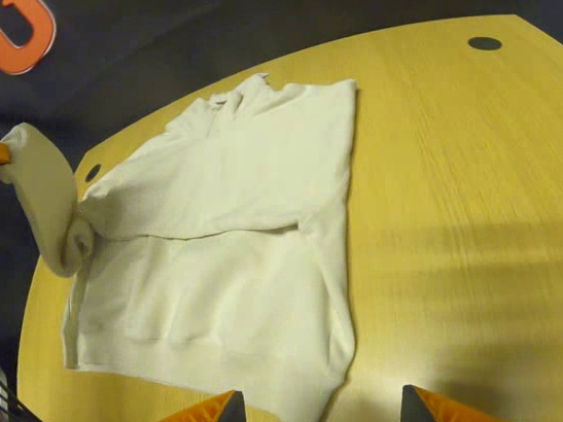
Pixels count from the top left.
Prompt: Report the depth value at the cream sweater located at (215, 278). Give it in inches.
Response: 12.5 inches

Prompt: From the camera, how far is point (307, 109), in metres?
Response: 0.424 metres

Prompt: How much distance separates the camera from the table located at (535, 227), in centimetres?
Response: 21.5 centimetres

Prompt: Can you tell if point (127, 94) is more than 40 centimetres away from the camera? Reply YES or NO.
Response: YES

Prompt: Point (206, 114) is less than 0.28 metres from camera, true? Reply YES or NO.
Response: NO

